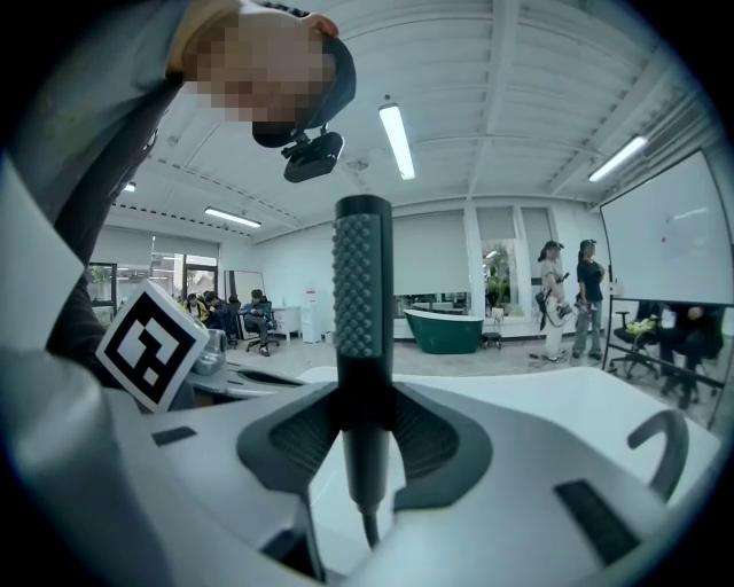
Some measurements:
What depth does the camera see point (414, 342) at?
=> 310.5 centimetres
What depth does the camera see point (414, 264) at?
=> 321.2 centimetres
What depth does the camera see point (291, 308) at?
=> 367.2 centimetres
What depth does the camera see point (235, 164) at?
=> 164.8 centimetres
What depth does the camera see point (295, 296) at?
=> 395.9 centimetres
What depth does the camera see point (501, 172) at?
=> 204.0 centimetres
